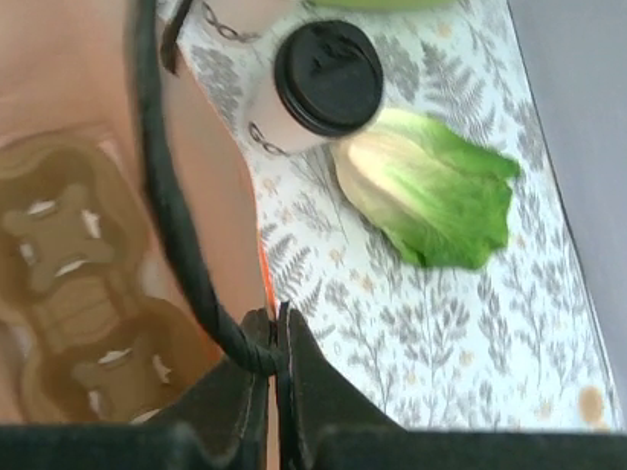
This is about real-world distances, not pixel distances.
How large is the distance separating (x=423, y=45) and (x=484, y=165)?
0.196 m

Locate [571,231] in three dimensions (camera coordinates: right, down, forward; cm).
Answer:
(29.5, -0.4, 70.0)

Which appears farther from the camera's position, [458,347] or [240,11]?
[458,347]

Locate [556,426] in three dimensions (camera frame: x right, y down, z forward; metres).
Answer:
(0.252, 0.200, 0.632)

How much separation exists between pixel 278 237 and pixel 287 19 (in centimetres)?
21.1

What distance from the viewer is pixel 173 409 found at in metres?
0.082

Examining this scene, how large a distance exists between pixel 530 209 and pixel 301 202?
28.1 centimetres

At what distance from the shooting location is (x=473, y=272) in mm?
619

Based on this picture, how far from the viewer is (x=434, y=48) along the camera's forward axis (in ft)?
2.128

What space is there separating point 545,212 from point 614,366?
19.2 cm

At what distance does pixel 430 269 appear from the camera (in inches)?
23.26

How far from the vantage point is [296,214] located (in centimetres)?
53.6

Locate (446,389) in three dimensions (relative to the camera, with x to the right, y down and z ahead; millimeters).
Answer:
(126, 148, 577)

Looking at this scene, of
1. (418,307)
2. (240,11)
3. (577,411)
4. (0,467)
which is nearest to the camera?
(0,467)

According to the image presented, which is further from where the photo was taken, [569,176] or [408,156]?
[569,176]

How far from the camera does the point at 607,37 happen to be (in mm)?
647

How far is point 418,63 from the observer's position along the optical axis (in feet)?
2.085

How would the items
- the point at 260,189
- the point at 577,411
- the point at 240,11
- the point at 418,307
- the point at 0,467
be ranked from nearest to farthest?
1. the point at 0,467
2. the point at 240,11
3. the point at 260,189
4. the point at 418,307
5. the point at 577,411

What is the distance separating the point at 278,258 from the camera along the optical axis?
0.521 m

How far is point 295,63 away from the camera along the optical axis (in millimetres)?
421

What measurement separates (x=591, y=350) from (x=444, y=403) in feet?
0.697

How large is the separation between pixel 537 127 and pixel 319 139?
1.180 feet

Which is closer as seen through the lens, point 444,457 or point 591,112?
point 444,457
